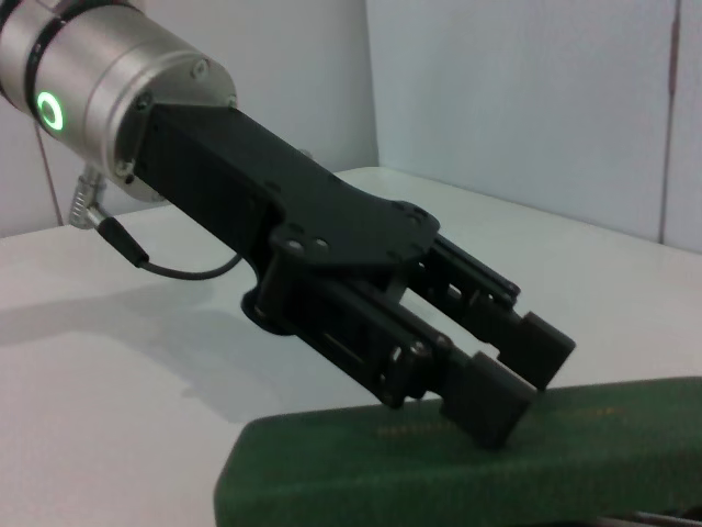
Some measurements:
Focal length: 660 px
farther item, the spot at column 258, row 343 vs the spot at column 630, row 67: The spot at column 630, row 67
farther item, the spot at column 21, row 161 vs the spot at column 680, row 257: The spot at column 21, row 161
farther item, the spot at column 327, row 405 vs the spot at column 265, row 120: The spot at column 265, row 120
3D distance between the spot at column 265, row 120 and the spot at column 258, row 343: 40.1 centimeters
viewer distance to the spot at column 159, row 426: 31.4 centimeters
